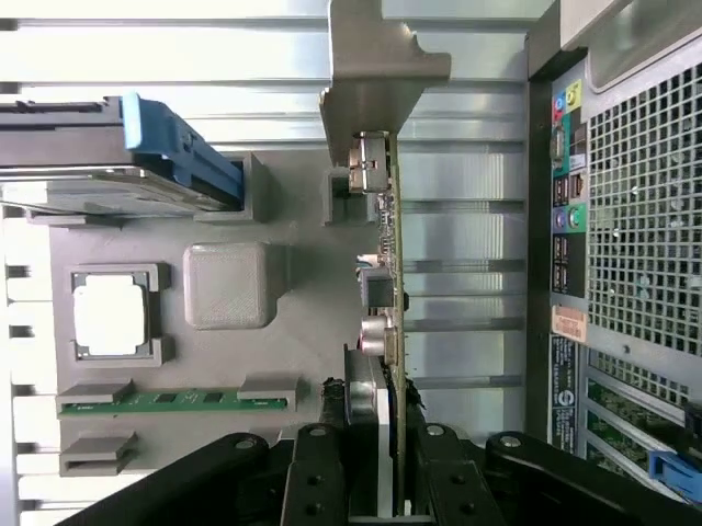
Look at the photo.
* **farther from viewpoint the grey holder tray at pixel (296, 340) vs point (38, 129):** The grey holder tray at pixel (296, 340).
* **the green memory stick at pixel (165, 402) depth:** 26.6 cm.
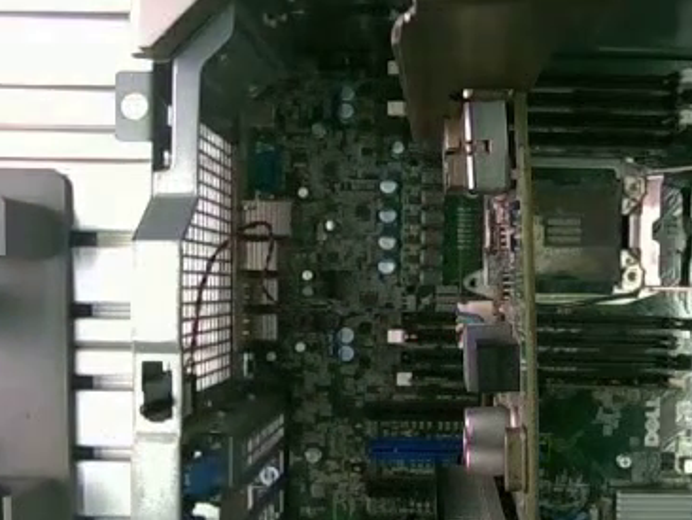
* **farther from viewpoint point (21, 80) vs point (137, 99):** Point (21, 80).
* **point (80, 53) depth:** 43.8 cm.
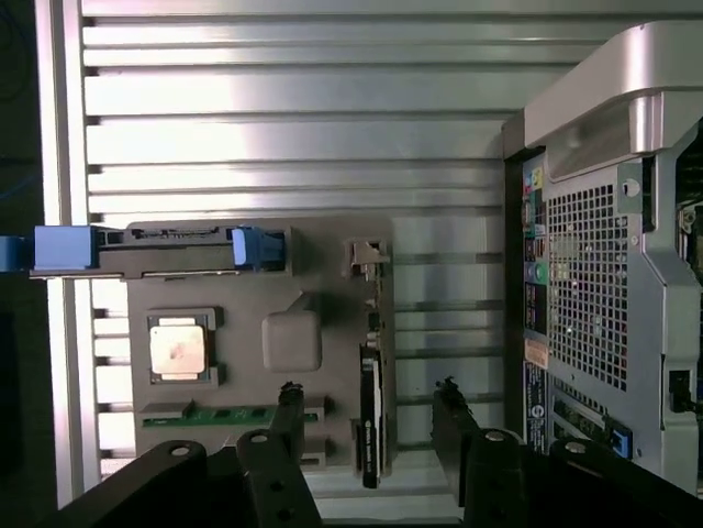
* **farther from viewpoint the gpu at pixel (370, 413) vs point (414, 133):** Point (414, 133).
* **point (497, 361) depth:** 36.7 cm.
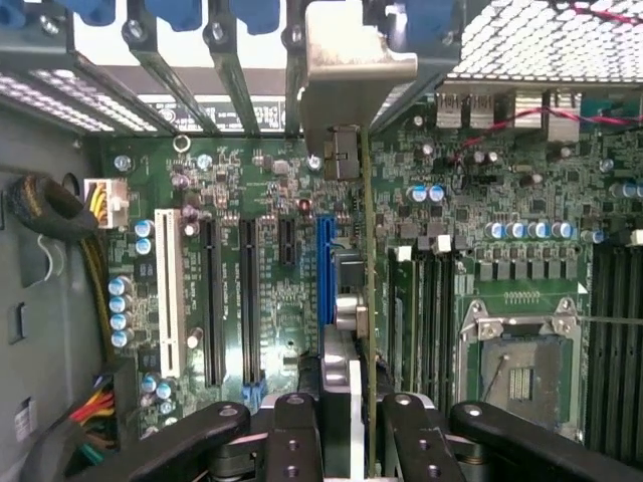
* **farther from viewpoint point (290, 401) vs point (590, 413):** Point (590, 413).
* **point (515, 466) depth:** 8.9 cm.
